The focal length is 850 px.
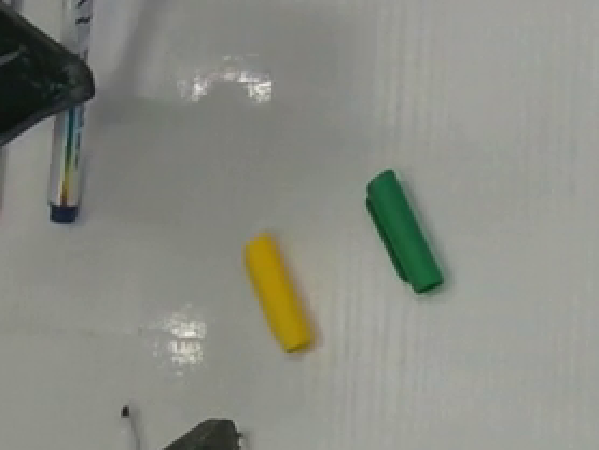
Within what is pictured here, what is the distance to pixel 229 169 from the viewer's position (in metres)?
0.325

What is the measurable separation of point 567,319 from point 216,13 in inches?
6.89

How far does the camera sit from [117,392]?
1.084 ft

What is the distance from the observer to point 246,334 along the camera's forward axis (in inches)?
12.23

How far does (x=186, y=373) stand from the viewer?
1.045 ft

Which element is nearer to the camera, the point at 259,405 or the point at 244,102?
the point at 259,405

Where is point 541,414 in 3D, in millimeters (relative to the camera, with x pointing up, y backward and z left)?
(-60, -260, -77)

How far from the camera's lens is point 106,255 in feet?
1.124

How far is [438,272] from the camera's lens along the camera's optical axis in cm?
27.7

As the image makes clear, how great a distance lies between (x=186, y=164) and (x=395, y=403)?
4.79 inches

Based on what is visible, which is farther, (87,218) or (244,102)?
(87,218)

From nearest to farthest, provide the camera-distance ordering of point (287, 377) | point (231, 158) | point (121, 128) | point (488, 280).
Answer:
point (488, 280) < point (287, 377) < point (231, 158) < point (121, 128)

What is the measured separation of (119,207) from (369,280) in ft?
0.354

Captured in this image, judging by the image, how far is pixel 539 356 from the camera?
263mm

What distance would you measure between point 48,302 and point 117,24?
0.112 m

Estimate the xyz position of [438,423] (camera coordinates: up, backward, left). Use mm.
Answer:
(-66, -274, -46)

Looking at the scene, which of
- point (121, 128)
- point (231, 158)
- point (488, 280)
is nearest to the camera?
point (488, 280)

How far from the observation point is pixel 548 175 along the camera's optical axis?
272mm

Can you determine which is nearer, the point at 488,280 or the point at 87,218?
the point at 488,280

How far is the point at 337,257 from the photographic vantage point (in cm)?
30.0

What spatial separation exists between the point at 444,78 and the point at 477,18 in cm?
2.3

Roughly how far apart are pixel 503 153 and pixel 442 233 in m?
0.033

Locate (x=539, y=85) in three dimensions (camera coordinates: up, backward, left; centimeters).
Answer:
(4.6, -27.9, -7.9)
